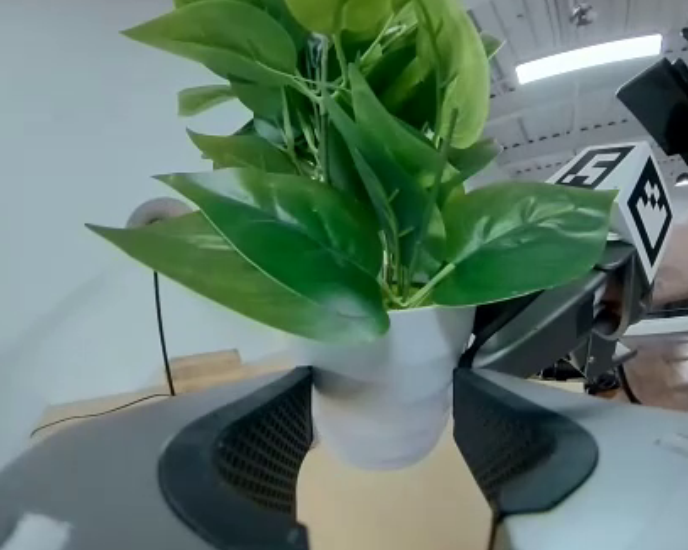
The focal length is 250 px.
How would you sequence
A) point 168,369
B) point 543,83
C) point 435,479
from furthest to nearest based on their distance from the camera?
point 543,83
point 168,369
point 435,479

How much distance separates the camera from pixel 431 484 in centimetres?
29.6

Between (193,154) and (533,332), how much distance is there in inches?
38.85

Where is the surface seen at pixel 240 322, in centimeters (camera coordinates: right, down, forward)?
(-36.2, 16.7, 87.8)

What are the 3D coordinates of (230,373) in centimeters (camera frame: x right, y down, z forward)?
(-31.9, 27.4, 68.1)

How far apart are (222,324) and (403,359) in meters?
0.875

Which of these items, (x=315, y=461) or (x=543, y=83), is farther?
(x=543, y=83)

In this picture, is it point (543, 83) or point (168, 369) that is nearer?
point (168, 369)

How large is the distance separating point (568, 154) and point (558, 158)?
22.9cm

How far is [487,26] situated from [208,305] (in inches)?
102.72

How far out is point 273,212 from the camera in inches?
2.85

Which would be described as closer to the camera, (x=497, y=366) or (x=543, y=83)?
(x=497, y=366)

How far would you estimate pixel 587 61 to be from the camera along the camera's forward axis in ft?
3.022

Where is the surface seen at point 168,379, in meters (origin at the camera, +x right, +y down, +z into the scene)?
(-0.440, 0.263, 0.568)

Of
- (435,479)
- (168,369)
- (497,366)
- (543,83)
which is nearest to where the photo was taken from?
(497,366)

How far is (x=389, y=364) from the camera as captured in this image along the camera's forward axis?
0.085 meters

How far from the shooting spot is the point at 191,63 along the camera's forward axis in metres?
0.698

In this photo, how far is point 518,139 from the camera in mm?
3165

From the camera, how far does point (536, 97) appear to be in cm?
188.2

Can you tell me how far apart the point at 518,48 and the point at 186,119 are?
8.615ft

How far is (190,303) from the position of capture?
2.510 feet

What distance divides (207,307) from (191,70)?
33.13 inches

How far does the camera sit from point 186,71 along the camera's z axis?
2.281 feet
